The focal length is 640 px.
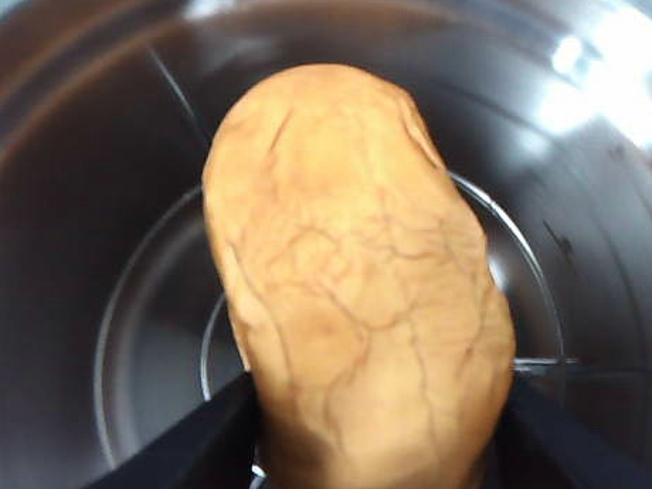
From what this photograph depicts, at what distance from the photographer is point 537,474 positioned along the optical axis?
0.092 meters

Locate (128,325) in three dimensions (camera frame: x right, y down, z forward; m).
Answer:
(-0.050, 0.021, 0.168)

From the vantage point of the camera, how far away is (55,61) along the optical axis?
0.404 feet

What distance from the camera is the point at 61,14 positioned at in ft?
0.386

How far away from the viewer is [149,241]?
0.546ft

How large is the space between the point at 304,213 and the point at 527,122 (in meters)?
0.053

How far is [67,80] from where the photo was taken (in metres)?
0.127

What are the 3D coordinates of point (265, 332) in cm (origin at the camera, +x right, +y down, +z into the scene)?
(-1.0, 1.4, 10.3)

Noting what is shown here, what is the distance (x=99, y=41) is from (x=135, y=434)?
98 millimetres

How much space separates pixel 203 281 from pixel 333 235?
80mm

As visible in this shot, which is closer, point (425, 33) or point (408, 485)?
point (408, 485)

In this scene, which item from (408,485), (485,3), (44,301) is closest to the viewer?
(408,485)

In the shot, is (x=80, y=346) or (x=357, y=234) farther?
(x=80, y=346)

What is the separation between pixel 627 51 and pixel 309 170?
0.199ft

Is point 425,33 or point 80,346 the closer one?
point 425,33

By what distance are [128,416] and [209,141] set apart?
0.241ft

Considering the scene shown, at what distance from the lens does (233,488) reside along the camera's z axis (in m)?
0.106

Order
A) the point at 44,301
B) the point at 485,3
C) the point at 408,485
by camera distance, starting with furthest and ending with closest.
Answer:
the point at 44,301 > the point at 485,3 > the point at 408,485

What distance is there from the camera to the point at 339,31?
0.426ft

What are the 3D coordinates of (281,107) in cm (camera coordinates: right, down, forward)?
(-0.8, -2.5, 11.7)

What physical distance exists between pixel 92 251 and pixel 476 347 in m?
0.094

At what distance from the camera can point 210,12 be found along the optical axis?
127mm

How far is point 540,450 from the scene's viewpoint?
3.52 inches
